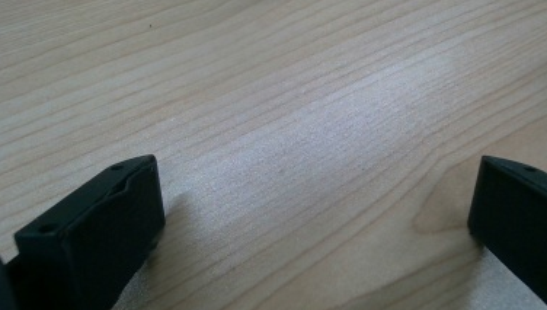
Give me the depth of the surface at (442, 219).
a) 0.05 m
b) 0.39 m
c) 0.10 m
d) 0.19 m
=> c) 0.10 m
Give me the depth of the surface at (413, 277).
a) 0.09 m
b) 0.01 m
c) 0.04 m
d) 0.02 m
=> a) 0.09 m
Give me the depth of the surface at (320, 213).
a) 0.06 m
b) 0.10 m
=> b) 0.10 m
